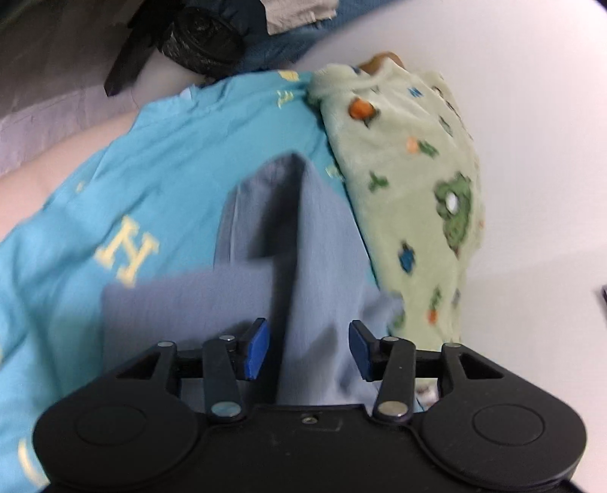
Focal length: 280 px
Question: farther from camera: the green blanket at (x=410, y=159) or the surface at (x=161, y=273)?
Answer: green blanket at (x=410, y=159)

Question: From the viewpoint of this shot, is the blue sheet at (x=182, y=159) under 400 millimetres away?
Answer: yes

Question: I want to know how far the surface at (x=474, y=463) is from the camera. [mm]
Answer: 37

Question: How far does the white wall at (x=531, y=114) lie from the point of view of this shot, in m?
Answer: 0.68

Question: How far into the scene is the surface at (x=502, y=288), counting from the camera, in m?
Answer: 1.04

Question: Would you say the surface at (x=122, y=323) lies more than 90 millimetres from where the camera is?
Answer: yes

